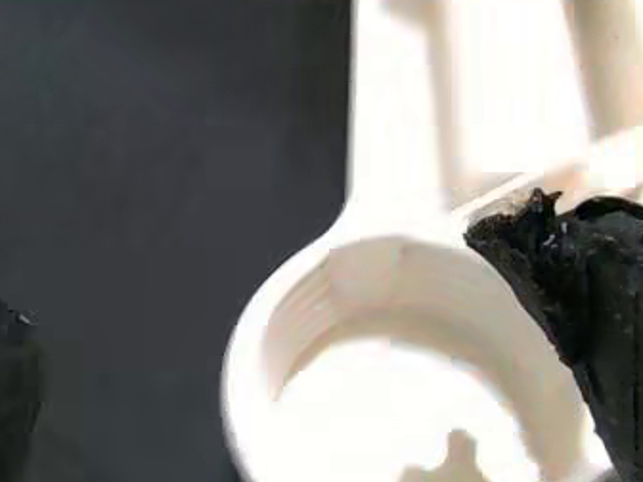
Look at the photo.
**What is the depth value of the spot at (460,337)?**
0.173 m

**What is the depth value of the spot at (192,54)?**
0.207 m

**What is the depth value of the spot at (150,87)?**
0.203 m

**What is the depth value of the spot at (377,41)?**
0.197 m

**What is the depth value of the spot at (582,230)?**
0.095 m

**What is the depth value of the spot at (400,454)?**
0.162 m

